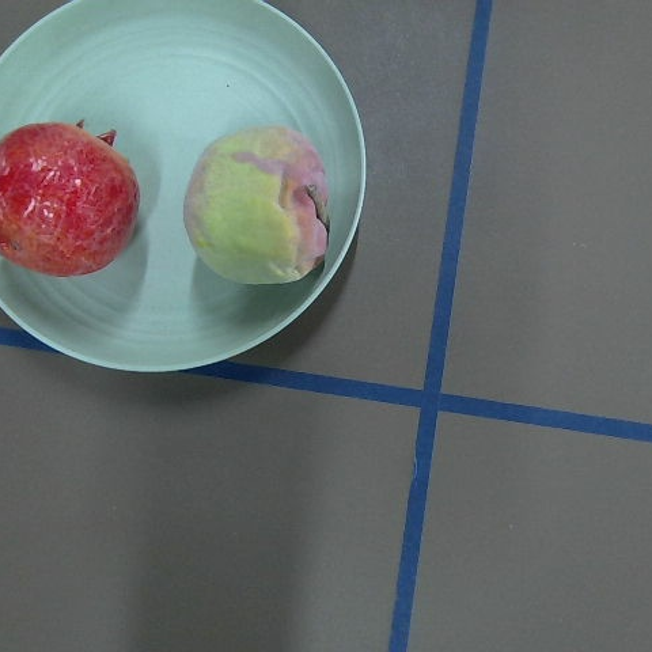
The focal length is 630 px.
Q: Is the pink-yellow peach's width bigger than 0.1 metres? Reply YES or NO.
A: NO.
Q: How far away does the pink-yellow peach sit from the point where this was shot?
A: The pink-yellow peach sits about 0.301 metres away.
